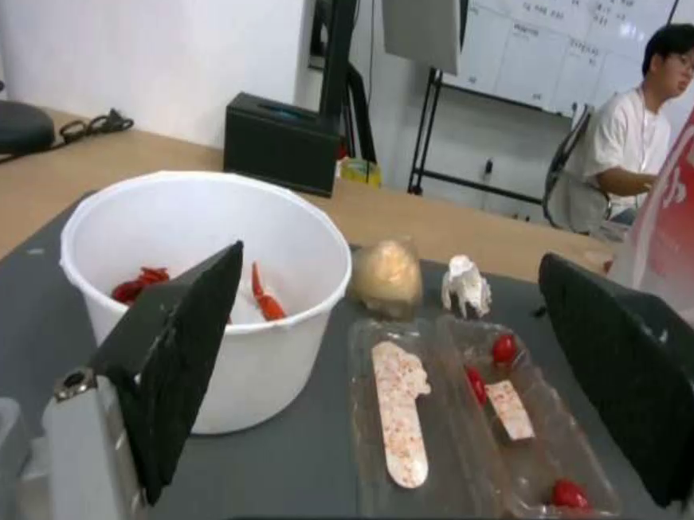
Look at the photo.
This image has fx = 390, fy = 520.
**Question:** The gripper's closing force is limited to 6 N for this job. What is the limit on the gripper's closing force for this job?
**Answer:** 6 N.

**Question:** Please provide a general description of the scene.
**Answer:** A wooden-toned table with a dark mat holds a round white container with red items inside and a clear plastic container with small red and speckled pieces. Two black gripper fingers extend into view from either side. In the background, a person in a white shirt is seated near a whiteboard with writing on it.

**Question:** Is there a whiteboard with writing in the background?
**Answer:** Yes, there is.

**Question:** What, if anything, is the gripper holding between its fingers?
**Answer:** Nothing; the gripper is open.

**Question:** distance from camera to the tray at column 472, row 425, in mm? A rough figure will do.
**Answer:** 329

